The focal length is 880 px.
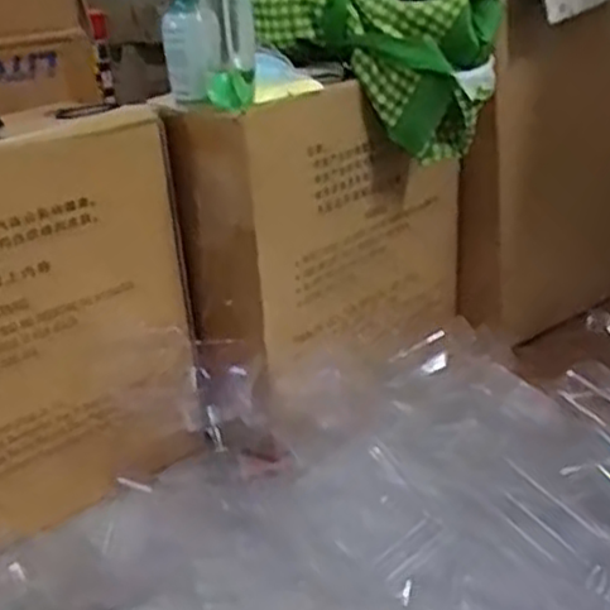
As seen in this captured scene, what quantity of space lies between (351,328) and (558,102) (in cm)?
32.0

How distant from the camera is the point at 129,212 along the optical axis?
612 mm

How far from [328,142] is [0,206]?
9.75 inches

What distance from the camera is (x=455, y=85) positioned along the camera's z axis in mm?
666

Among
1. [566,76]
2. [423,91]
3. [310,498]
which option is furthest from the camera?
[566,76]

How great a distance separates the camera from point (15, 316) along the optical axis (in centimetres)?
57.7

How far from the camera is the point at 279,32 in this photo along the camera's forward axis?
2.281ft

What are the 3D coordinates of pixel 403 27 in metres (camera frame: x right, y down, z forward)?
(0.074, -0.209, 0.666)

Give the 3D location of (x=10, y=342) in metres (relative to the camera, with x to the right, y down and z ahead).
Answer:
(-0.196, 0.025, 0.580)

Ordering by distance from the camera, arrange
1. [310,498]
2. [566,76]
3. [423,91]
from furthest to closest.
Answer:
1. [566,76]
2. [423,91]
3. [310,498]

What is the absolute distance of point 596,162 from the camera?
0.921 metres

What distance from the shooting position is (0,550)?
0.597 metres

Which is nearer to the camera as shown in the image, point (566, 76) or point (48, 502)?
point (48, 502)

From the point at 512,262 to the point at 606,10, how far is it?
264 millimetres

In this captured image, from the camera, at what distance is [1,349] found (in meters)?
0.577

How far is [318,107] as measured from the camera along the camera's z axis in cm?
64.7

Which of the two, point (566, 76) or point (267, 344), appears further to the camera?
point (566, 76)

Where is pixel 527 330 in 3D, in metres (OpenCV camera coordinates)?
(0.218, 0.025, 0.877)

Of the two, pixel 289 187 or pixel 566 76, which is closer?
pixel 289 187

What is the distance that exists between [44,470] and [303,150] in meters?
0.295

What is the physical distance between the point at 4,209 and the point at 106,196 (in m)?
0.075

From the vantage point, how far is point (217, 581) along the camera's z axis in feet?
1.835

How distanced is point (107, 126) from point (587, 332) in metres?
0.515
